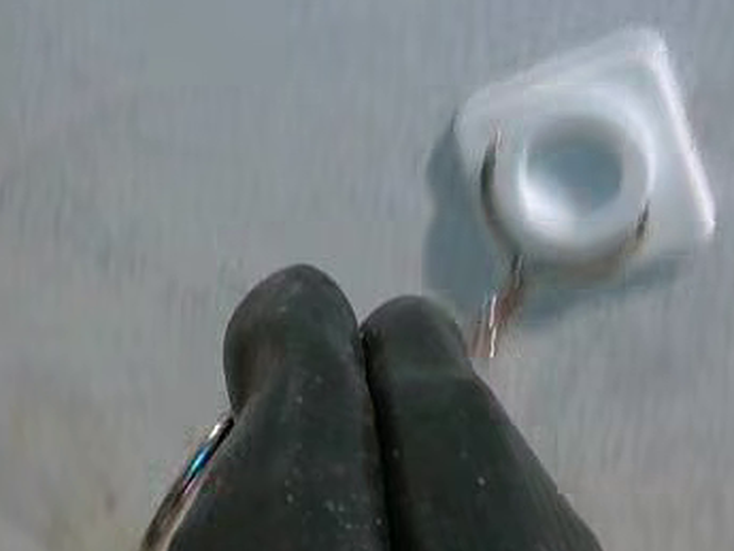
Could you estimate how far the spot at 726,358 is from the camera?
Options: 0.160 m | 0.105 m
0.160 m
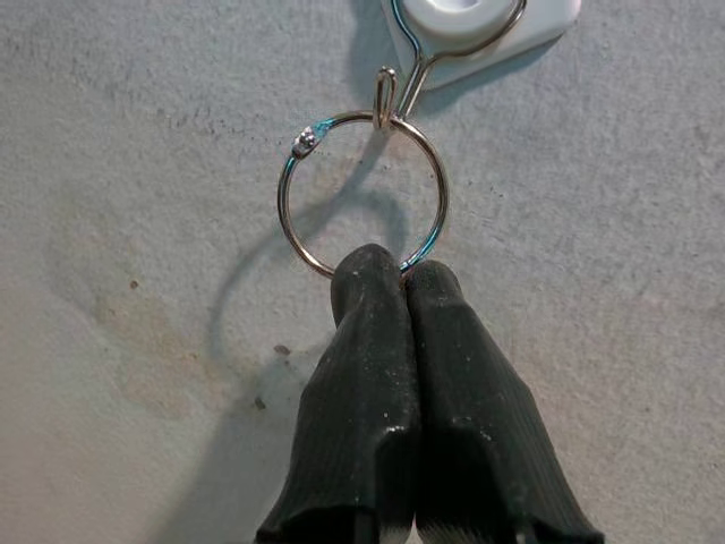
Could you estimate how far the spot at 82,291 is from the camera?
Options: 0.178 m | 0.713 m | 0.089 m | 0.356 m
0.178 m
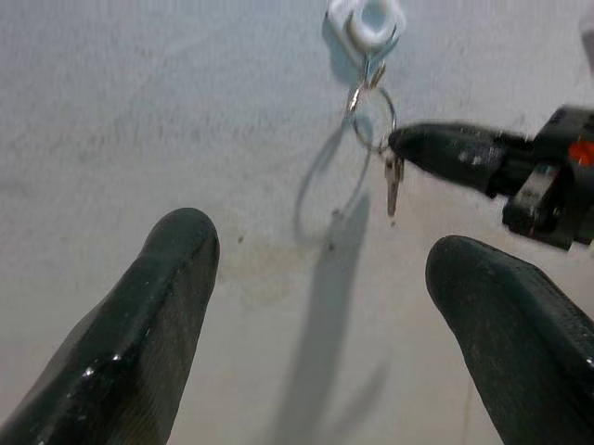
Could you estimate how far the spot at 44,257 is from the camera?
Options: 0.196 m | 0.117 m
0.196 m
